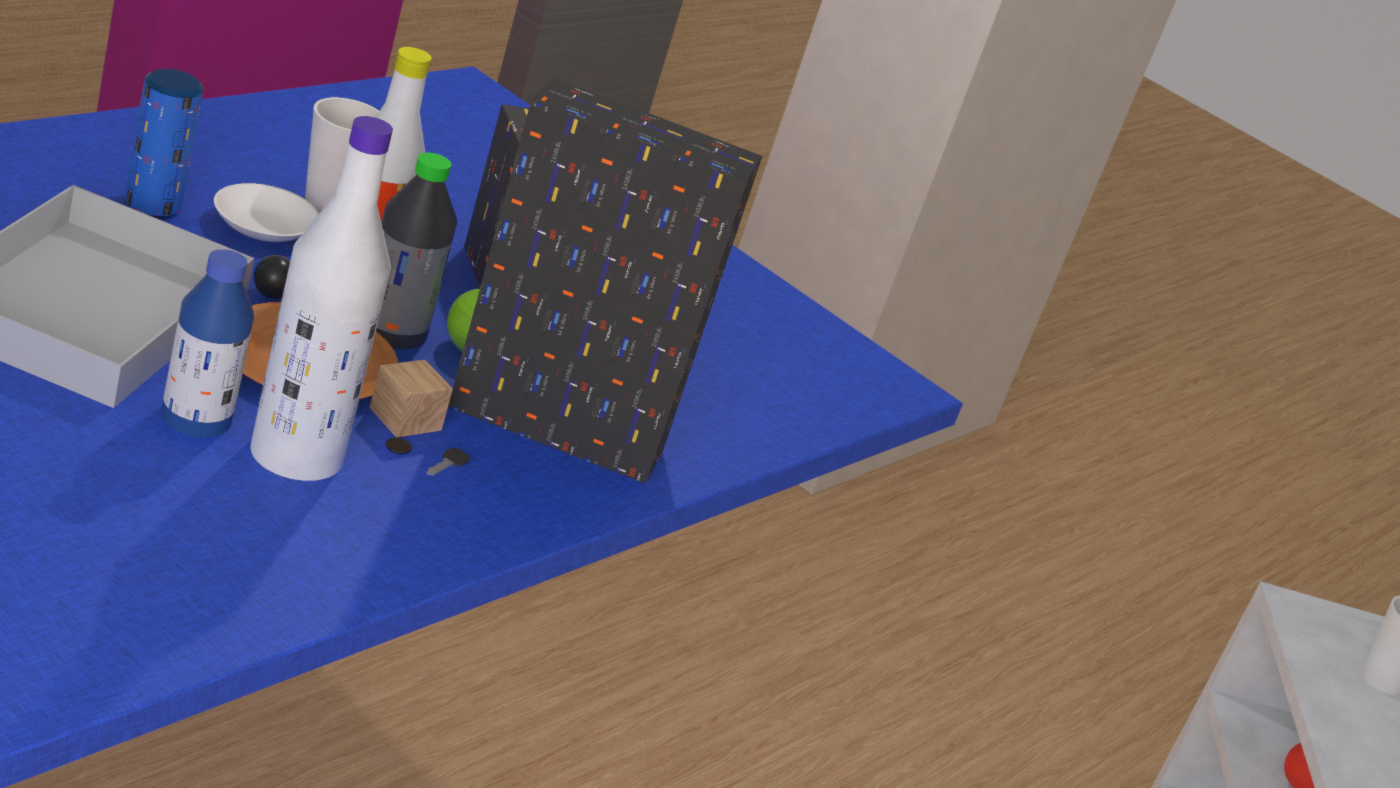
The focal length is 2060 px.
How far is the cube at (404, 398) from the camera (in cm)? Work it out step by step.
Real size ≈ 6.9 cm
Opposite edges: (371, 403), (450, 393)
Size in pixels = √((450 - 371)² + (403 - 393)²) = 80 px
Distance from the camera = focal length · real size / size in pixels = 2060 · 6.9 / 80 = 177.7 cm
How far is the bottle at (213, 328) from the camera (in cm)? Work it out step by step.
Real size ≈ 15.7 cm
Opposite edges: (192, 435), (229, 250)
Size in pixels = √((229 - 192)² + (435 - 250)²) = 189 px
Distance from the camera = focal length · real size / size in pixels = 2060 · 15.7 / 189 = 171.1 cm
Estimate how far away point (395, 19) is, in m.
3.630
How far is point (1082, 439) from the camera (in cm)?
412.9
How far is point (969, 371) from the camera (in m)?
3.849
